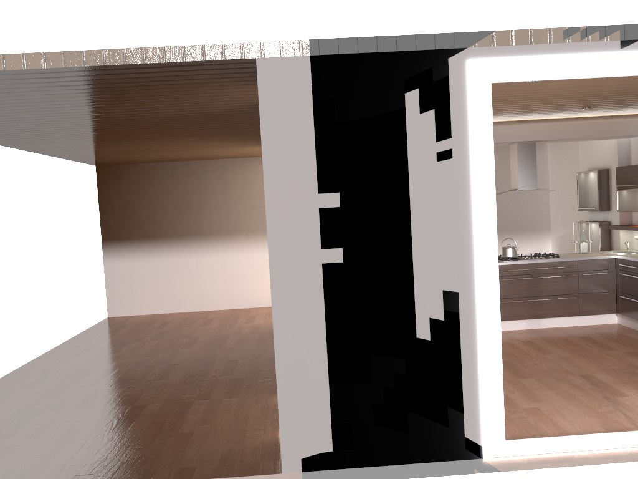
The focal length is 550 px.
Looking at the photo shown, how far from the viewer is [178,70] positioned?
3677 mm

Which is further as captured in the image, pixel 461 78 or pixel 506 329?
pixel 506 329

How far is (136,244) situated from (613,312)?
25.0 ft

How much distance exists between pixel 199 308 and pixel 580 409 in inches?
275

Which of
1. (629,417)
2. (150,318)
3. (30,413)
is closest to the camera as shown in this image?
(629,417)

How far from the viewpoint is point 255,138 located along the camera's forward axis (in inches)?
290

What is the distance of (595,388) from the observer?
193 inches

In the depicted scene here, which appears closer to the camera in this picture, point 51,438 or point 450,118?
point 450,118

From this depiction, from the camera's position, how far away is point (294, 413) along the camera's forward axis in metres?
3.63

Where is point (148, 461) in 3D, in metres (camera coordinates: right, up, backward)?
(-1.22, -1.58, -3.95)

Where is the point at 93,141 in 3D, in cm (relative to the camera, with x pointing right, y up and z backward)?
(-277, 120, -678)

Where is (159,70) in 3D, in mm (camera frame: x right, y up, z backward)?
(-1056, 1118, -3665)

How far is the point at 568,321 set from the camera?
7.21 meters

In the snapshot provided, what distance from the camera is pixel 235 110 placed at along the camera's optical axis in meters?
5.23

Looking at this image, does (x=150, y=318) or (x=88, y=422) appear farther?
(x=150, y=318)

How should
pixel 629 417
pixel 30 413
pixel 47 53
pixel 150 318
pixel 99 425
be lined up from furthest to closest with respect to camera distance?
pixel 150 318, pixel 30 413, pixel 99 425, pixel 629 417, pixel 47 53

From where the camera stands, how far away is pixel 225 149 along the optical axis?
8.39m

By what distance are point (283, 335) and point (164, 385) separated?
266cm

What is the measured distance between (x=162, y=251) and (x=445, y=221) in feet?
23.8

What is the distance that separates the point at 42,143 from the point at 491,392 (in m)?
5.83

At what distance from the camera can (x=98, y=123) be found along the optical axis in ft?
18.1

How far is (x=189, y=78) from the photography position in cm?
391

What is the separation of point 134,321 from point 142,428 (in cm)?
507
